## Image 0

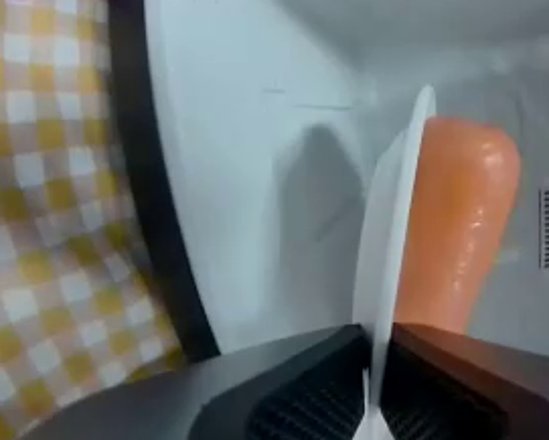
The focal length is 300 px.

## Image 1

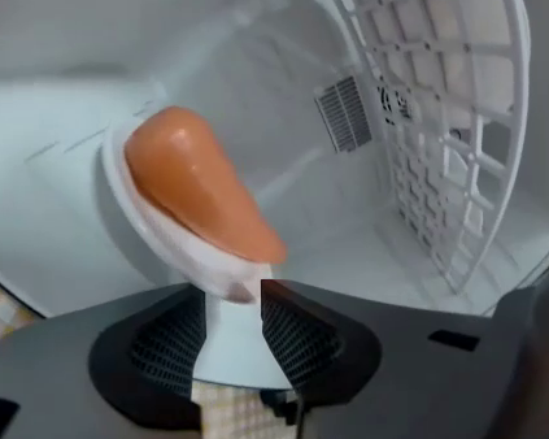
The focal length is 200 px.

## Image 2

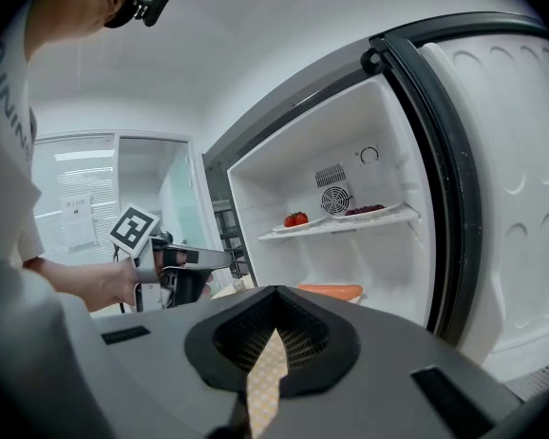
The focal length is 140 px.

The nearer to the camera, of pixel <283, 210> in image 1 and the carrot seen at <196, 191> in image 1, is the carrot seen at <196, 191> in image 1.
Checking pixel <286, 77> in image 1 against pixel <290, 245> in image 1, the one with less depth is pixel <286, 77> in image 1.
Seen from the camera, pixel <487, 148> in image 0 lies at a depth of 0.083 m.
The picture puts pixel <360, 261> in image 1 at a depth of 0.277 m.
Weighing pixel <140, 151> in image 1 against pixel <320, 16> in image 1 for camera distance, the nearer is pixel <140, 151> in image 1.
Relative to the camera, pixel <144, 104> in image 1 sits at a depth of 0.120 m.
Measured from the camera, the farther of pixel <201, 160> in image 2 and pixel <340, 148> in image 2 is pixel <201, 160> in image 2.
